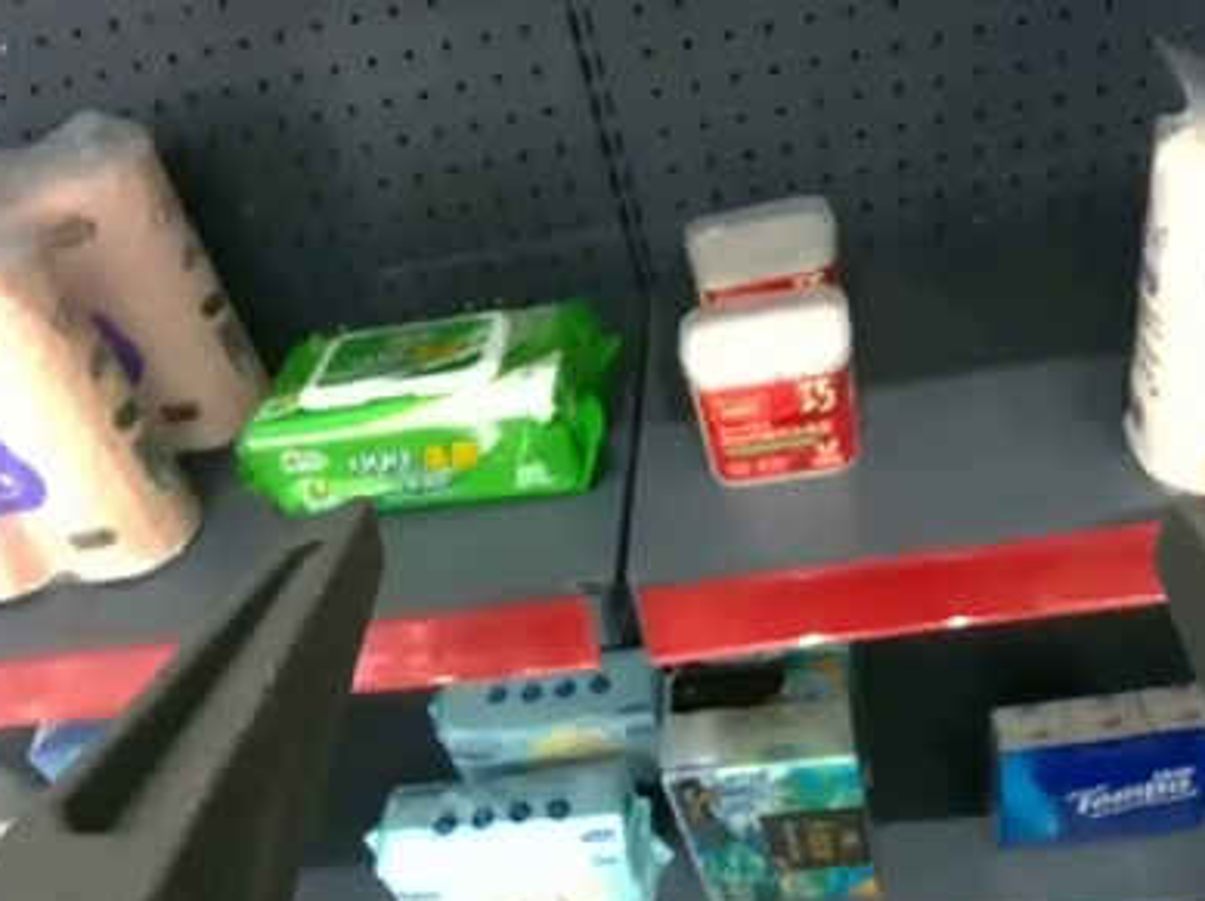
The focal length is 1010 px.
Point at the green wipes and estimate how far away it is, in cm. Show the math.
Location: (438, 404)
Opposite edges: (245, 427), (603, 394)
Span in pixels = √((603 - 245)² + (427 - 394)²) = 360 px
Actual span ≈ 19.9 cm
Distance = focal length · actual span / span in pixels = 1010 · 19.9 / 360 = 55.8 cm
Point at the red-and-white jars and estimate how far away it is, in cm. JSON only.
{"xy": [766, 391], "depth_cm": 49.3}
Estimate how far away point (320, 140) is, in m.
0.652
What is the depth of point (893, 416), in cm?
55.5
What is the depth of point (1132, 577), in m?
0.474
